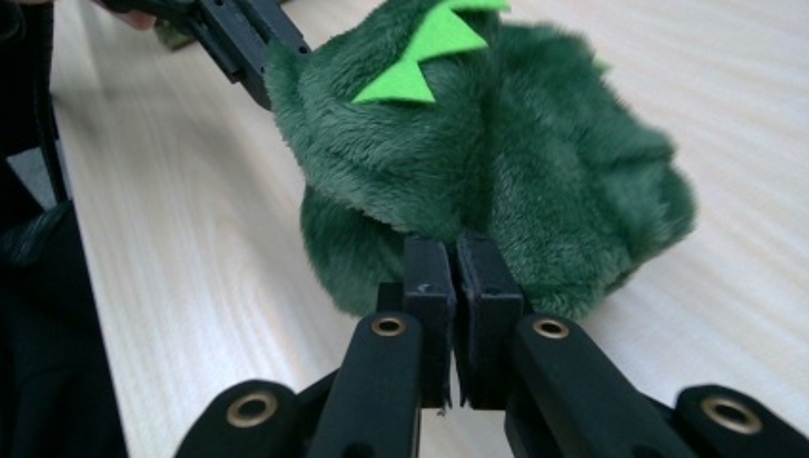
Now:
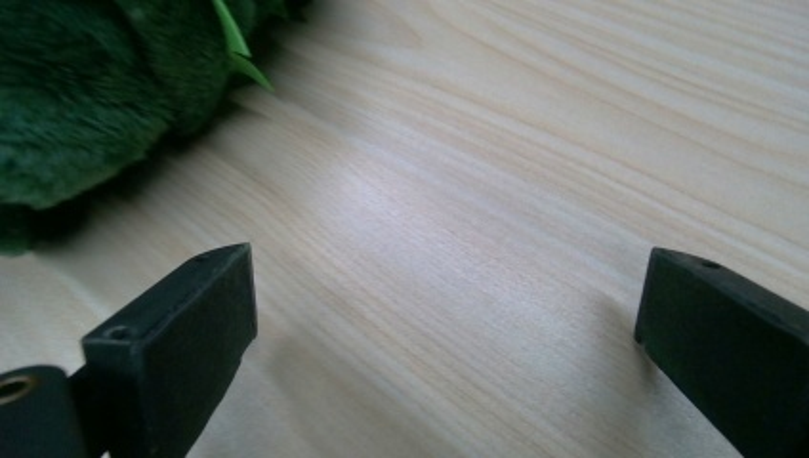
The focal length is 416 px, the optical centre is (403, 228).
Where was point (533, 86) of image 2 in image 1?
[785, 285]
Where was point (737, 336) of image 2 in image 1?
on the gripper
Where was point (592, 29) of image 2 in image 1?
out of view
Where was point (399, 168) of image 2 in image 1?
[656, 329]
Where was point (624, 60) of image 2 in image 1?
out of view
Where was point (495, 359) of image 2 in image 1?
out of view
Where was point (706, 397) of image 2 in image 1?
on the gripper
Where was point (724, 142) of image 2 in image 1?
out of view
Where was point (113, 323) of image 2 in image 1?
on the gripper
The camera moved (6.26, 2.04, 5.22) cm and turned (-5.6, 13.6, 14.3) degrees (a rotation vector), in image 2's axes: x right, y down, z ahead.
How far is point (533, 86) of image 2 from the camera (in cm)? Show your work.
Match in image 1: (785, 285)
Lens distortion: small
Corrected for the turn = (785, 285) rotated by (5.6, -13.6, -14.3) degrees = (632, 169)
Disparity in x = 632 - 533 = 99 px
Pixels from centre = 632 - 403 = 229 px
Depth = (focal length * move right - pixels from centre * move ahead) / disparity = (416 * 6.26 - 229 * 5.22) / 99 = (2604.16 - 1195.38) / 99 = 1408.78 / 99 = 14.2 cm
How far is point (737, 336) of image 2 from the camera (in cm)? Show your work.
Match in image 1: it moves with the camera, so can't triangulate
Estimated depth ≈ 6.3 cm
